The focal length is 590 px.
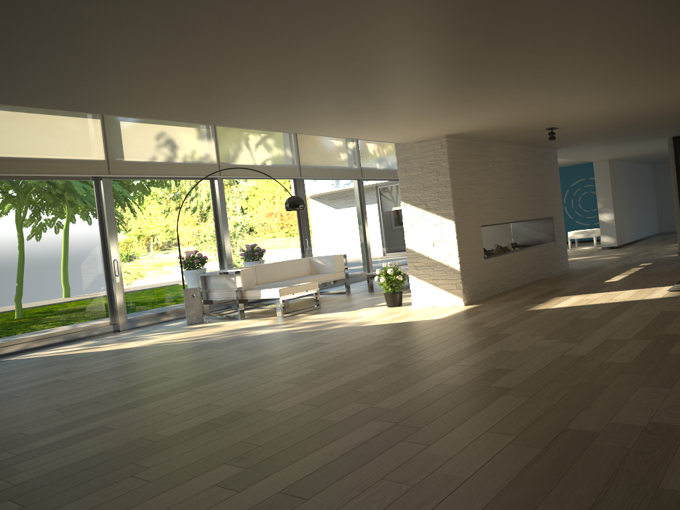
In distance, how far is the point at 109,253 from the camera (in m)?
7.87

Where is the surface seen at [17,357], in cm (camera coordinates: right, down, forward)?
(-361, 123, 660)

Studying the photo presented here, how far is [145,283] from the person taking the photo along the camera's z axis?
826 cm

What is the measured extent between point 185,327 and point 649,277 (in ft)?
19.5

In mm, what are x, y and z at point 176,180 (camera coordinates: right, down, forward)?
(-2435, -993, 8795)

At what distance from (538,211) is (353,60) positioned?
6021 millimetres

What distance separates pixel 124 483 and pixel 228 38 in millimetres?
2073

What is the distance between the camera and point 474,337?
4.83 meters

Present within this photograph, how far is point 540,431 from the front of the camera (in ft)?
8.47

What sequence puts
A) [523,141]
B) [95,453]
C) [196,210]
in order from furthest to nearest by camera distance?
[196,210] → [523,141] → [95,453]

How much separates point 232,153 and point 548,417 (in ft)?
24.9

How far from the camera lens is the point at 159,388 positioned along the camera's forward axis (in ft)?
14.0

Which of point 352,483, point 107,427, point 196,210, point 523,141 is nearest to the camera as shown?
point 352,483

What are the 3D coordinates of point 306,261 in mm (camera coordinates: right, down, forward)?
(-552, 228, 9685)

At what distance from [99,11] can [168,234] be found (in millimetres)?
6480

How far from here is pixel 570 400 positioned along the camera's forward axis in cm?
296

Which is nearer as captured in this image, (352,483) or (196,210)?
(352,483)

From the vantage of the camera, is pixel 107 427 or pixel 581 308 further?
pixel 581 308

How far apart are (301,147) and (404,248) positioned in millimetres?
3973

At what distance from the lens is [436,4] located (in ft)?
8.85

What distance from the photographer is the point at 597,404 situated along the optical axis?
9.39 ft

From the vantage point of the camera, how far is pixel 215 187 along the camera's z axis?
927cm

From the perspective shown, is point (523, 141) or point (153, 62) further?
point (523, 141)
